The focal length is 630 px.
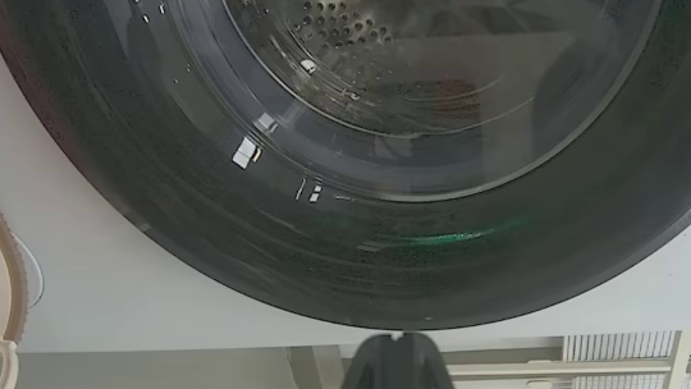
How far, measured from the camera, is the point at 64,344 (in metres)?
0.545

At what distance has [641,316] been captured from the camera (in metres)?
0.451

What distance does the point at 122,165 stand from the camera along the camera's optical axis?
435 millimetres

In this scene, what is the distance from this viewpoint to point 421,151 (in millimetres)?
468

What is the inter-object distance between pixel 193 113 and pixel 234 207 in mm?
72

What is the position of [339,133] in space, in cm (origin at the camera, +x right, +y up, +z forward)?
(-0.3, 4.4, 47.6)

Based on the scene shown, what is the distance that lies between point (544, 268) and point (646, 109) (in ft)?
0.402

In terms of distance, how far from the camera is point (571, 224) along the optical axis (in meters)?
0.421

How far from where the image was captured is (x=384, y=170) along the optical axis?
0.477 meters

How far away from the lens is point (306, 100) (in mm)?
473

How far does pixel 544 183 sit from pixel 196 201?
0.245m

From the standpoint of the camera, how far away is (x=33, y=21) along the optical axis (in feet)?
1.344

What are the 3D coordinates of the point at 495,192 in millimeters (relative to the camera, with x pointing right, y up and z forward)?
(110, 1, 451)

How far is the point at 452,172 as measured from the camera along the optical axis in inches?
18.27

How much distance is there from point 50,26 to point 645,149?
37.6 centimetres

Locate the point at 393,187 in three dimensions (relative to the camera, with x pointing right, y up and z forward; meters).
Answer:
(0.037, 0.005, 0.477)
